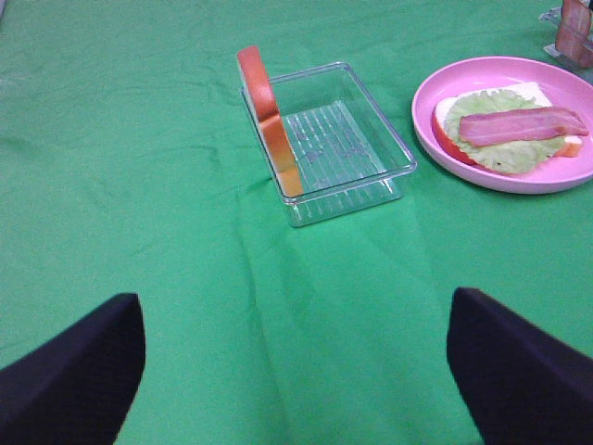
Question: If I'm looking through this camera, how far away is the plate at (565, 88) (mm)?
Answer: 534mm

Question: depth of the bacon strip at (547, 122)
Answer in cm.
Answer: 47.3cm

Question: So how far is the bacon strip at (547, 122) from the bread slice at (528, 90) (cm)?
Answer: 7.8cm

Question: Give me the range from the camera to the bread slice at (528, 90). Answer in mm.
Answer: 533mm

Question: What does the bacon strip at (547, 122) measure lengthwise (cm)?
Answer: 12.9cm

